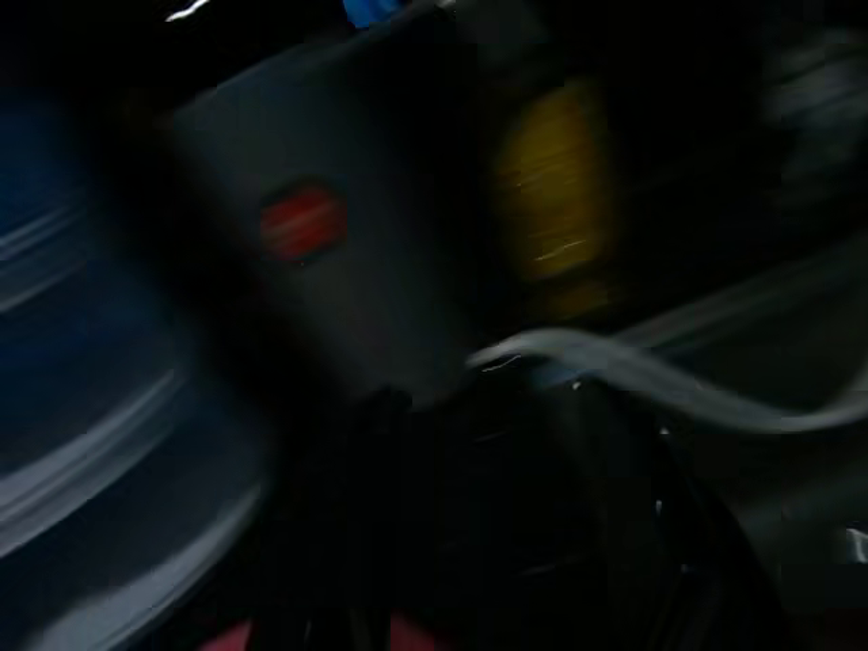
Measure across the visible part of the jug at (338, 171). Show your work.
Physical size: about 21.2 cm
Edges: (300, 47), (405, 387)
Size in the image = sqrt((405 - 300)^2 + (387 - 47)^2) = 356 px
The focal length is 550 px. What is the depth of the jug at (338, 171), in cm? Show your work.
Distance = focal length * physical size / size in the image = 550 * 21.2 / 356 = 32.8 cm
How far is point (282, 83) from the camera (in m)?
0.285
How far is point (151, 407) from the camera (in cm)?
30.2
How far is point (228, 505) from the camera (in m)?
0.341
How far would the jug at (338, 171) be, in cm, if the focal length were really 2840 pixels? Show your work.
Distance = focal length * physical size / size in the image = 2840 * 21.2 / 356 = 169.1 cm
